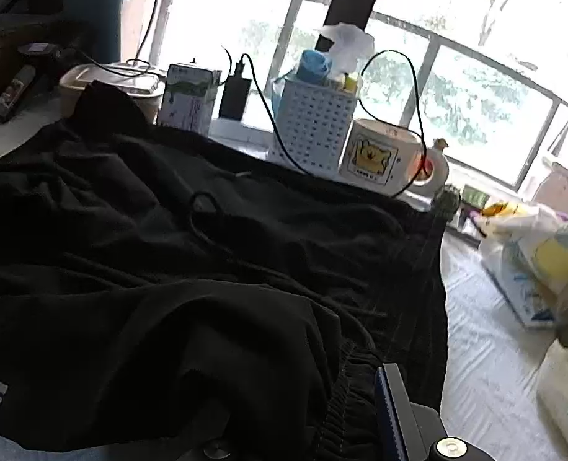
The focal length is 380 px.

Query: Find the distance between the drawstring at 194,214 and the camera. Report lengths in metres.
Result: The drawstring at 194,214 sits 0.295 meters from the camera.
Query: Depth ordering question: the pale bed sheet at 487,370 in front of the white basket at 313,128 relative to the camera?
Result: yes
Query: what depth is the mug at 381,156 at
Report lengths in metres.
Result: The mug at 381,156 is at a depth of 0.474 meters.
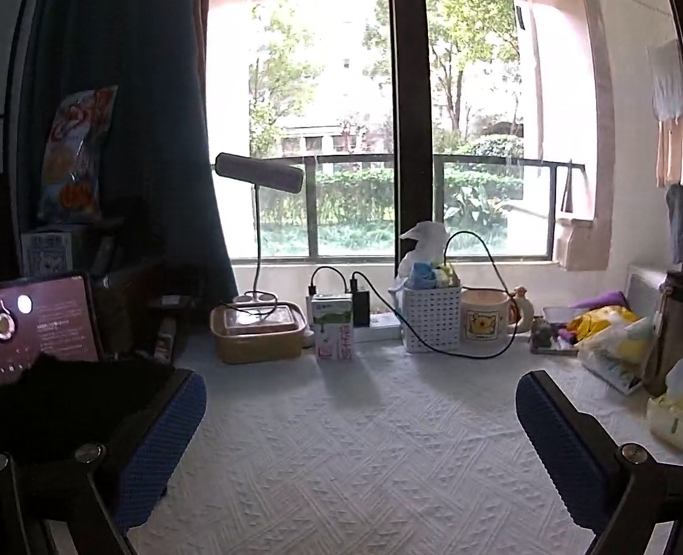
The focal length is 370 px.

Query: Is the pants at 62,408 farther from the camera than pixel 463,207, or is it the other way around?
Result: In terms of distance to the camera, between the pants at 62,408 and pixel 463,207 the larger belongs to pixel 463,207.
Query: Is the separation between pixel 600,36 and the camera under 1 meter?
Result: no
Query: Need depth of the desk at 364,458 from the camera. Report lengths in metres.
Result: The desk at 364,458 lies at roughly 0.390 meters from the camera.
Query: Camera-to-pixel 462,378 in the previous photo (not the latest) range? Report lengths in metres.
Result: The depth of pixel 462,378 in the previous photo (not the latest) is 0.225 meters.
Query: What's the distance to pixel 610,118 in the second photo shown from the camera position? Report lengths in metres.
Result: In camera coordinates, pixel 610,118 in the second photo shown has a depth of 1.722 meters.
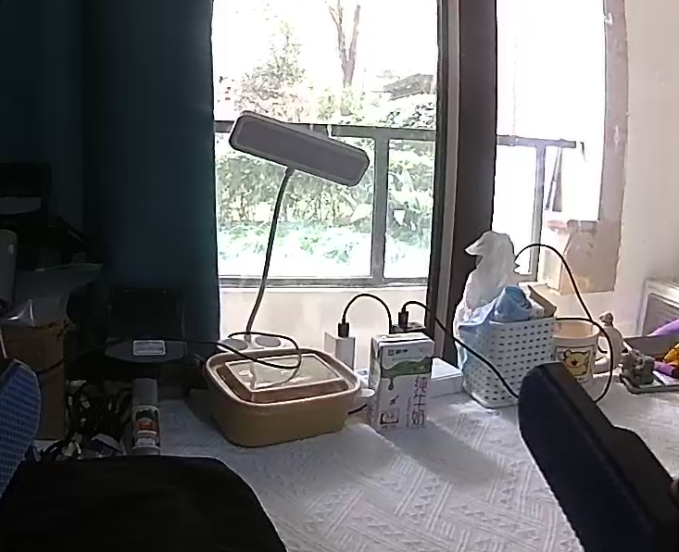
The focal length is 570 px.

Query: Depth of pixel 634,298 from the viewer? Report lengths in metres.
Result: The distance from the camera to pixel 634,298 is 2.509 meters.
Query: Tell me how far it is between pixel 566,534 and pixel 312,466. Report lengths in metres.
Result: Measured point to point, pixel 566,534 and pixel 312,466 are 0.259 meters apart.
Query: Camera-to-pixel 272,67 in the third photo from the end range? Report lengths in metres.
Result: From where the picture was taken, pixel 272,67 in the third photo from the end is about 2.029 meters away.
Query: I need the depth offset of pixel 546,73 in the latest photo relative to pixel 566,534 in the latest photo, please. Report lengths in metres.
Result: Subtracting the depth of pixel 566,534 in the latest photo from that of pixel 546,73 in the latest photo gives 1.857 meters.
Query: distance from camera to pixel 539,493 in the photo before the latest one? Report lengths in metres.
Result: As far as I can tell, pixel 539,493 in the photo before the latest one is 0.295 meters from the camera.
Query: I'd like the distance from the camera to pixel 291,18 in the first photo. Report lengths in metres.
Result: The estimated depth of pixel 291,18 in the first photo from the camera is 1.876 meters.
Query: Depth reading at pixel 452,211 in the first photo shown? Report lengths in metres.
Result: The camera's distance to pixel 452,211 in the first photo shown comes out to 0.438 meters.
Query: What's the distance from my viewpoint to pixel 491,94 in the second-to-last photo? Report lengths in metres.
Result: From where the picture was taken, pixel 491,94 in the second-to-last photo is about 1.969 meters away.
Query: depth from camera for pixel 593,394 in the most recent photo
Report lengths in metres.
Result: The z-distance from the camera to pixel 593,394 in the most recent photo is 0.723 meters.
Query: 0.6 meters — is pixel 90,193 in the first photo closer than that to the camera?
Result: yes
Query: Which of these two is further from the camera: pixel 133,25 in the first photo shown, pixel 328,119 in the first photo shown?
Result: Of pixel 133,25 in the first photo shown and pixel 328,119 in the first photo shown, the one with the larger depth is pixel 133,25 in the first photo shown.
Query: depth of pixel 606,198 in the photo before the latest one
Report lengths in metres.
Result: Relative to the camera, pixel 606,198 in the photo before the latest one sits at a depth of 1.870 meters.
